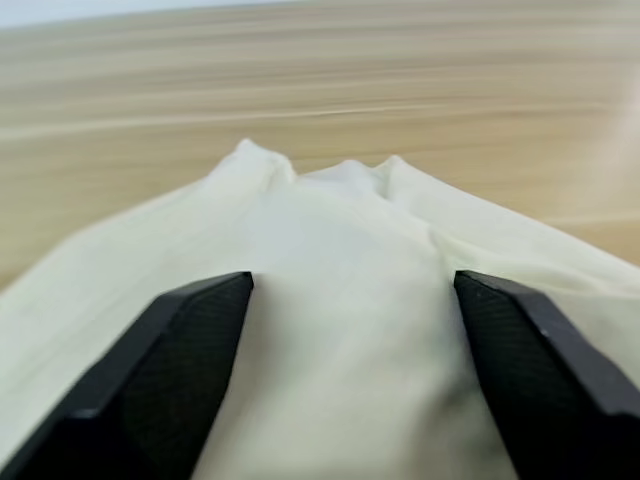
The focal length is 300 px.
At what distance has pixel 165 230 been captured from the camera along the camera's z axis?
12.3 centimetres

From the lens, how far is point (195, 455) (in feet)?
0.23

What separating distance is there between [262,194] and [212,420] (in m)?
0.09

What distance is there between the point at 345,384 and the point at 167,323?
4.6 cm

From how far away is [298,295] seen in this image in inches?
3.91

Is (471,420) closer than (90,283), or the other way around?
(471,420)

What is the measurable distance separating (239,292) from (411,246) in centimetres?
6.1

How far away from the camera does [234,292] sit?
0.09 meters

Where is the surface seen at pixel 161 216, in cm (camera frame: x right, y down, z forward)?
(-7.1, -1.8, 13.2)

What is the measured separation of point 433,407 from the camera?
7.7 cm

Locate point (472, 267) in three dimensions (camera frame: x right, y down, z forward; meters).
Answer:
(0.050, 0.003, 0.104)

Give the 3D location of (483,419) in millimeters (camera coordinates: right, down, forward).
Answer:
(40, 41, 77)

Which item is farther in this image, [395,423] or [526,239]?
[526,239]

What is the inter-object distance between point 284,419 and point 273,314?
0.101 feet

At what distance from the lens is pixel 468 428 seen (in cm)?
7.6

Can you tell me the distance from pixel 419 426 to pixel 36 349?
0.387 ft

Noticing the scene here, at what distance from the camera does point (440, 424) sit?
2.98 inches

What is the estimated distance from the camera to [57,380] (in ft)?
0.30

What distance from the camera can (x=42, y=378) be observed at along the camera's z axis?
0.300 feet

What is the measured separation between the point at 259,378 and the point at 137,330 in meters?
0.04
